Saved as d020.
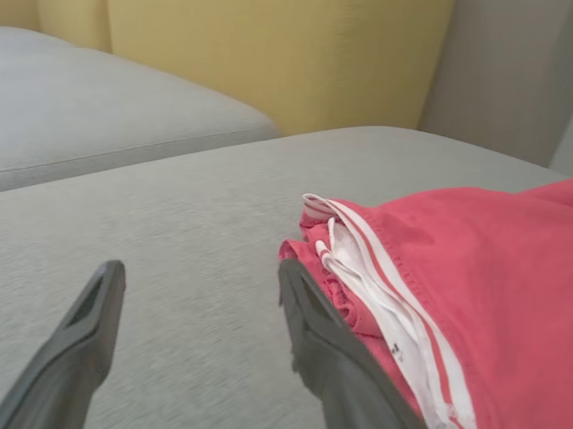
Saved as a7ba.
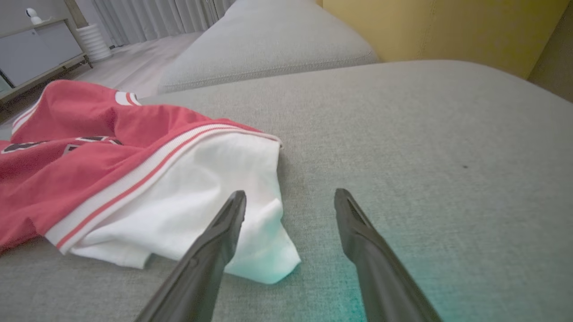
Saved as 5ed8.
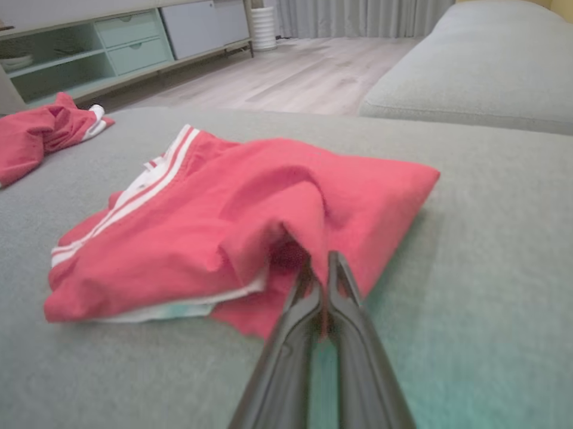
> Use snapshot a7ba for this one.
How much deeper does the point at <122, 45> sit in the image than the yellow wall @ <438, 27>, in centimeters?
about 268.7 centimetres
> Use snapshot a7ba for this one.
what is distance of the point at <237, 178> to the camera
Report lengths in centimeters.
about 13.6 centimetres
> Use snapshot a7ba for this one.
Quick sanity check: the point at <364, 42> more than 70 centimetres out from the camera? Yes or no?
no
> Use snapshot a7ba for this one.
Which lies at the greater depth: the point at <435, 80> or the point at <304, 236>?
the point at <435, 80>
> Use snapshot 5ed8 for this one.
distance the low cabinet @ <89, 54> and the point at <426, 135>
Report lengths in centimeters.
about 215.3 centimetres
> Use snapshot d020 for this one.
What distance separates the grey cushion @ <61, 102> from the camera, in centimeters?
about 60.6 centimetres
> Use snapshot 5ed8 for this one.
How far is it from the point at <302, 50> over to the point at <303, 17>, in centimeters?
about 91.1 centimetres
